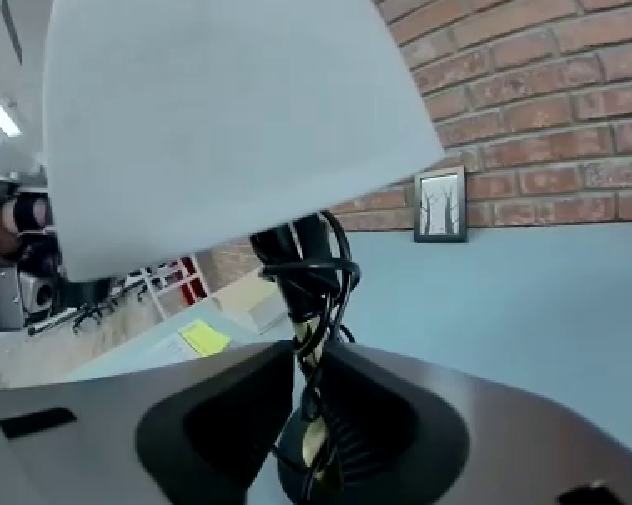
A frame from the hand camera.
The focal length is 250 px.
The surface at (529, 154) and the surface at (501, 317) differ in depth, and the closer of them is the surface at (501, 317).
Measured from the camera, the surface at (457, 127) is 421 mm away.
From the look of it, the surface at (190, 345) is 396 mm from the camera.
Relative to the camera, the surface at (482, 47) sits at a depth of 315 mm.
